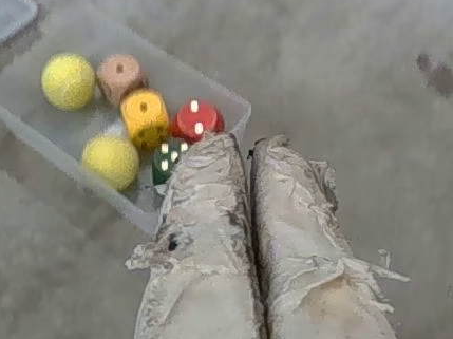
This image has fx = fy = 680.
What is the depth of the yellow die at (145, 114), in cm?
78.4
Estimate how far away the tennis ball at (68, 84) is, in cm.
81.4
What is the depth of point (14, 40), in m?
0.901
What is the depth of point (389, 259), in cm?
73.3
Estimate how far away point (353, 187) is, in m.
0.776
